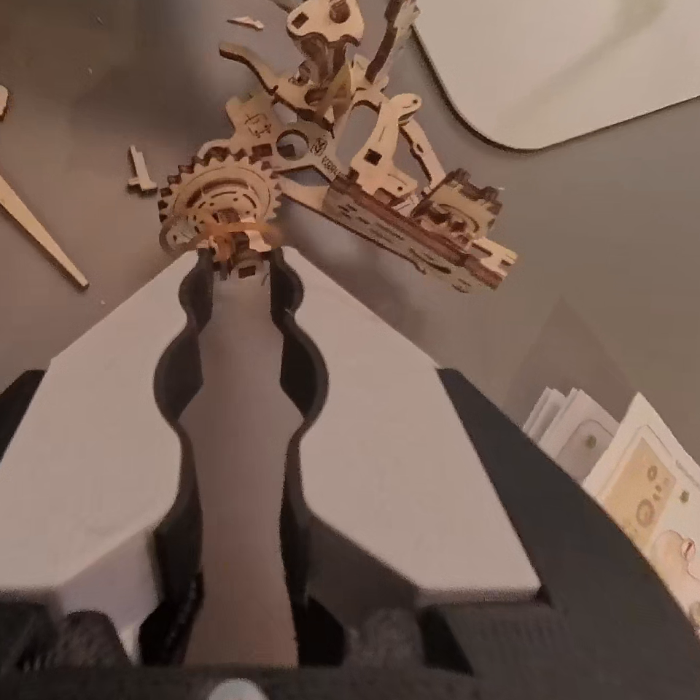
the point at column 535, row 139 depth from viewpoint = 23 centimetres
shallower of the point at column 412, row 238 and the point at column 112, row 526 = The point at column 112, row 526
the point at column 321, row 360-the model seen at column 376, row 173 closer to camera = The point at column 321, row 360
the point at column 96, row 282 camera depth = 17 centimetres
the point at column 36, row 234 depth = 16 centimetres
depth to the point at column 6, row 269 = 16 centimetres
